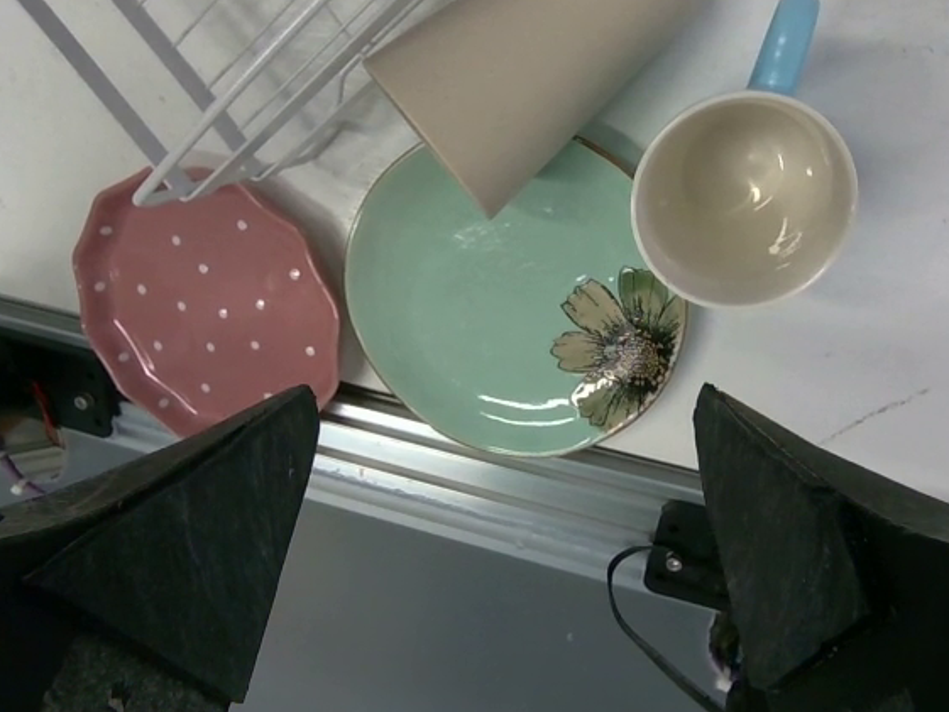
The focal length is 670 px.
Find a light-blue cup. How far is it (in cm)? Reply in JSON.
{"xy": [746, 181], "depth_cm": 33.8}
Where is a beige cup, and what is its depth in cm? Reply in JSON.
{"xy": [499, 76], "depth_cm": 26.2}
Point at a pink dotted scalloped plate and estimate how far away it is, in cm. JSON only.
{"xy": [210, 313], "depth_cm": 44.2}
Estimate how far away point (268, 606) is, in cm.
12.4
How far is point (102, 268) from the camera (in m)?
0.446
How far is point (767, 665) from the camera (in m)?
0.104
